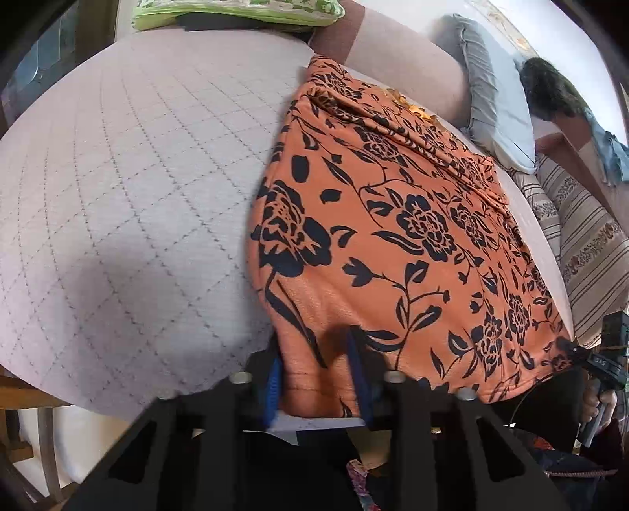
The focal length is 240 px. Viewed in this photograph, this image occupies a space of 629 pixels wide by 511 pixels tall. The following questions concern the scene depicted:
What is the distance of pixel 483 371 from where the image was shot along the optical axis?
17.6cm

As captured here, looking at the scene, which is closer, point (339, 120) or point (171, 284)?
point (171, 284)

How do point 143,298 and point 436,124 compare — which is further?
point 436,124

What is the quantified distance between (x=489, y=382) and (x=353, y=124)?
33.3 cm

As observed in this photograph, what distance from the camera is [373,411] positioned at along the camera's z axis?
0.222ft

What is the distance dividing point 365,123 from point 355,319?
0.247m

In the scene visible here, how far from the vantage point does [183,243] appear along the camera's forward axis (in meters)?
0.133

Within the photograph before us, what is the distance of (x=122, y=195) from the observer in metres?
0.126

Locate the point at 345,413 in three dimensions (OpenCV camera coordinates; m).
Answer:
(0.018, 0.079, 0.114)

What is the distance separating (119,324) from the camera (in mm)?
102

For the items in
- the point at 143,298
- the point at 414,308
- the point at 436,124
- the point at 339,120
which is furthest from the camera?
the point at 436,124

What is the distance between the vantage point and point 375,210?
193 mm

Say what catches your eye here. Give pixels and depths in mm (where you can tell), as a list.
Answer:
- quilted bed (138, 177): 136 mm
- grey pillow (495, 110)
- orange floral garment (393, 220): 198 mm
- striped pillow (582, 244)

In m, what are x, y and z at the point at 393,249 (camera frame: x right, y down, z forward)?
(0.064, -0.015, 0.182)

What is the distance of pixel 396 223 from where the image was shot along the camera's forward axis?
0.198 metres

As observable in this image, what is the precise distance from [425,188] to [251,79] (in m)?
0.269

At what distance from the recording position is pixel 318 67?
0.274 metres

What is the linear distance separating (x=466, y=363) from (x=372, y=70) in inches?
27.48
